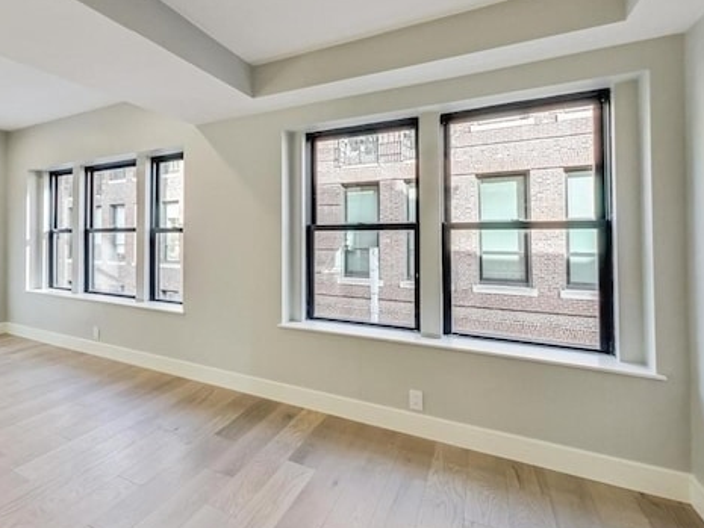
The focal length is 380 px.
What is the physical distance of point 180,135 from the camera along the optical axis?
11.1ft

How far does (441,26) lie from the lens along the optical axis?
88.6 inches

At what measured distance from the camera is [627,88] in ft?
7.67

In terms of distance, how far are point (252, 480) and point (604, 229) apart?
8.25 feet

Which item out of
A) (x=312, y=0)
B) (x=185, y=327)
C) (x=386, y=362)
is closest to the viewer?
(x=312, y=0)

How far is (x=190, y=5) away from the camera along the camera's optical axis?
6.40ft

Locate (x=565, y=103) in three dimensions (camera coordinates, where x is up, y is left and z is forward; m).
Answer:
(1.01, -1.30, 2.53)

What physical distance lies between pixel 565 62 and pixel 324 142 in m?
1.67

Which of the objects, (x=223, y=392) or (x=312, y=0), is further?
(x=223, y=392)

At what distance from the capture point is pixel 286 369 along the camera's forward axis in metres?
3.10

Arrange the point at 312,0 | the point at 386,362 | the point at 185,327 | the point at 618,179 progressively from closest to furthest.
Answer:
the point at 312,0 < the point at 618,179 < the point at 386,362 < the point at 185,327

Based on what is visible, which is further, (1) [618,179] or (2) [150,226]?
(2) [150,226]

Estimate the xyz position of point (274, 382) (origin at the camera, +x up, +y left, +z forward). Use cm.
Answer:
(-96, 66, 314)

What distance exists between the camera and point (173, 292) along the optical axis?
3.84 m

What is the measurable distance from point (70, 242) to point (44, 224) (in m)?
0.54

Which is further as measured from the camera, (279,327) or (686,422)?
(279,327)

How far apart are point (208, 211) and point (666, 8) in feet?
10.4

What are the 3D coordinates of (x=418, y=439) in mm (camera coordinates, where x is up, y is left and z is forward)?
(-1159, -409, 2702)

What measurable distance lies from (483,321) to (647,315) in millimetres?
843

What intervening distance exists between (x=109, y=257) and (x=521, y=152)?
4.32 metres

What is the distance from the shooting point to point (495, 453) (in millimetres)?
2569

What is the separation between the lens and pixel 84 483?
1964 millimetres

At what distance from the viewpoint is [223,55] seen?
7.90 feet
